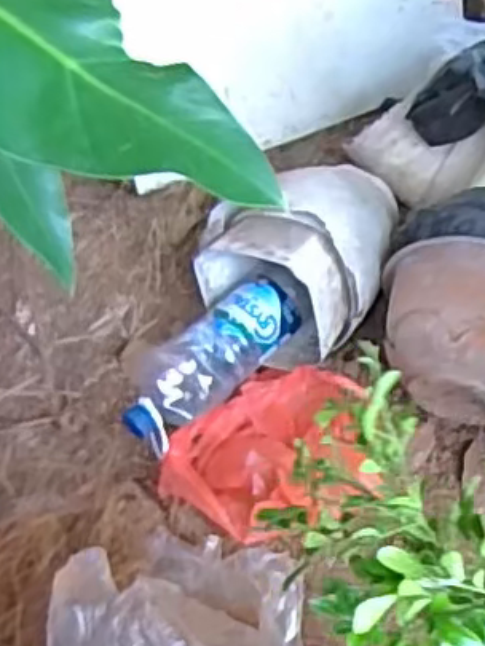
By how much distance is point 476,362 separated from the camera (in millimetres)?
884

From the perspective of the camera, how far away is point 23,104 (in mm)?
369

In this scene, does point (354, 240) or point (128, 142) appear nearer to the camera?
point (128, 142)

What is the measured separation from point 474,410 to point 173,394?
0.317 m

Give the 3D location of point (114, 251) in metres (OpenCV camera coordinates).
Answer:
(-0.157, -0.087, 1.194)

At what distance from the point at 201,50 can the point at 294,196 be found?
0.321 m

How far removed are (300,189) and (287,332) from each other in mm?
155

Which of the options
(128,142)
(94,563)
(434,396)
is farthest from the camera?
(434,396)

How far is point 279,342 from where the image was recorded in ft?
3.383

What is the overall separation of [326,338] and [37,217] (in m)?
0.502

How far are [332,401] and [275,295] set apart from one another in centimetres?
13.3

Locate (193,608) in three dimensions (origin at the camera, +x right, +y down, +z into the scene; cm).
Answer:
(-3.6, 21.5, 69.3)

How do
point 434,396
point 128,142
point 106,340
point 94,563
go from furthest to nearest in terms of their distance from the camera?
1. point 106,340
2. point 434,396
3. point 94,563
4. point 128,142

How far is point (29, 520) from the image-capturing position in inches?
32.61

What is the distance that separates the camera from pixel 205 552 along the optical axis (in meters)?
0.875

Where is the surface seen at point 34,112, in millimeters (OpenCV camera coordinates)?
(-77, -78, 370)

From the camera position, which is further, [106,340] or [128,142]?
[106,340]

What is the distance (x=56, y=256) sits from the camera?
56.2 centimetres

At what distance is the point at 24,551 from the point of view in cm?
81.5

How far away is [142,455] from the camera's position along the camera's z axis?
1.013m

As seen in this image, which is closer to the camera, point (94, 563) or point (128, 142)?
point (128, 142)

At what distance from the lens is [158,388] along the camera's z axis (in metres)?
0.989

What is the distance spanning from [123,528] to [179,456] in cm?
13.7
